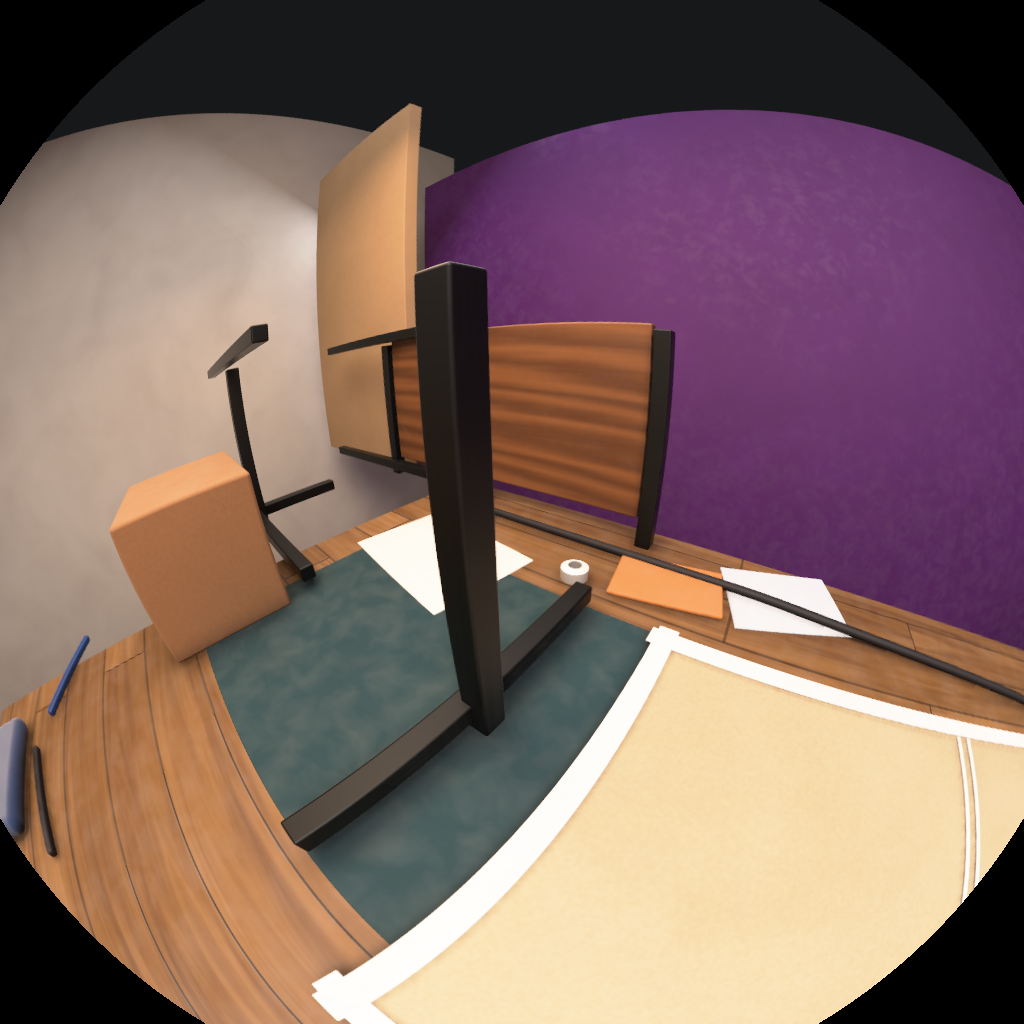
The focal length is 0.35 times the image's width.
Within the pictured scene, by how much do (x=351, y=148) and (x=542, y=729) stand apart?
2.496 metres

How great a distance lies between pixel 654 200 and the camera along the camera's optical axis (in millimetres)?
908

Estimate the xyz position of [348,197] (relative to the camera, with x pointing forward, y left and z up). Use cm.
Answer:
(88.9, 61.9, 119.1)

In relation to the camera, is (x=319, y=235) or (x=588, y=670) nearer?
(x=588, y=670)

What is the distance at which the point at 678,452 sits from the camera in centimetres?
126.6

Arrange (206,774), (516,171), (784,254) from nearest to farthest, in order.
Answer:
(206,774), (784,254), (516,171)

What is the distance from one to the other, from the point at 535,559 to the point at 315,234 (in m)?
1.873

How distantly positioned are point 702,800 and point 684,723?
8.8 centimetres

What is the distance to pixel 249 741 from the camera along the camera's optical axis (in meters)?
0.257

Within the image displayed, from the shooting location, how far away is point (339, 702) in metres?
0.328

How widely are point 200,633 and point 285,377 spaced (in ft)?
4.797

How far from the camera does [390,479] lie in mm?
2072

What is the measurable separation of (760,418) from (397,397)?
119.1 cm

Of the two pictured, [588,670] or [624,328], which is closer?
[588,670]

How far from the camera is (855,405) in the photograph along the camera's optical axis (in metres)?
0.768

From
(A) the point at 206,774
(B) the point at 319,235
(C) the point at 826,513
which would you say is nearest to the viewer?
(A) the point at 206,774

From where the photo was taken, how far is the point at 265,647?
1.274 ft

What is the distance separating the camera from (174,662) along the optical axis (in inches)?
12.84

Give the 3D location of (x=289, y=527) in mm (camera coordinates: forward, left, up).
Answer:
(1609, 1147, -80)

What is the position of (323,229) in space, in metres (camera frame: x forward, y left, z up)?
(1.042, 0.799, 1.197)

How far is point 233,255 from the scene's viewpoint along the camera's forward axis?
0.955 metres

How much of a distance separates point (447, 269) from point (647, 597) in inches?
18.70

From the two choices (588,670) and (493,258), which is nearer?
(588,670)
